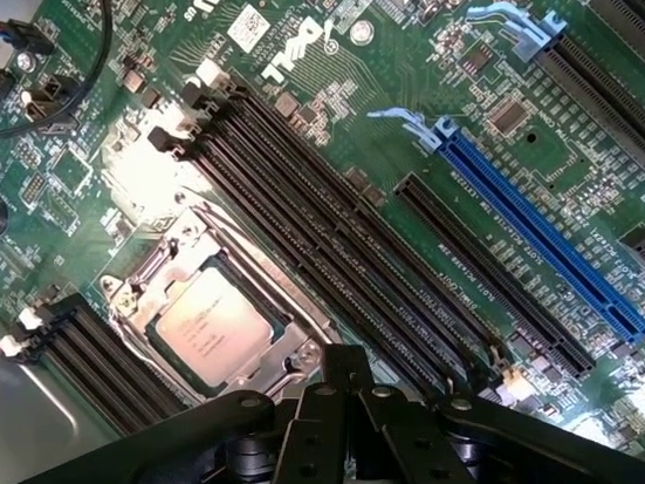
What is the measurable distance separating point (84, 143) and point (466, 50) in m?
0.155

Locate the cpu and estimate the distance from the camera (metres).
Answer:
[214, 327], 0.188 metres

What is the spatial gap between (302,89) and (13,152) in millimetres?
137

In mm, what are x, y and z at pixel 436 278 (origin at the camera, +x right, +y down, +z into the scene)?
(41, 13, 168)

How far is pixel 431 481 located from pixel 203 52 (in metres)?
0.160

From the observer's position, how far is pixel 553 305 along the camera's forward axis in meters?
0.165

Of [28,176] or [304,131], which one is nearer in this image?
[304,131]

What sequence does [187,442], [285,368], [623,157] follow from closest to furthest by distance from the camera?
[187,442]
[623,157]
[285,368]

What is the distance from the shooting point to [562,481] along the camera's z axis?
3.36 inches

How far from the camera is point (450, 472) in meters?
0.079

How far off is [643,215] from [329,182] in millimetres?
104

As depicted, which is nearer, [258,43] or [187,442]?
[187,442]

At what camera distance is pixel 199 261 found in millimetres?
184

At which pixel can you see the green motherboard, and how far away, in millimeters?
(316, 95), 166 millimeters

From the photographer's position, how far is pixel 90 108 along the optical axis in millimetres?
187

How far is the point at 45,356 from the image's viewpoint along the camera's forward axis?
0.709ft

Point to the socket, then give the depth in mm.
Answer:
(141, 294), 196 mm

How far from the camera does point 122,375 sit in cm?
21.0

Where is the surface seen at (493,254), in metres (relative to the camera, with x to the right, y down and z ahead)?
(0.060, 0.005, 0.165)

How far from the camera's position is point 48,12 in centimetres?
18.2
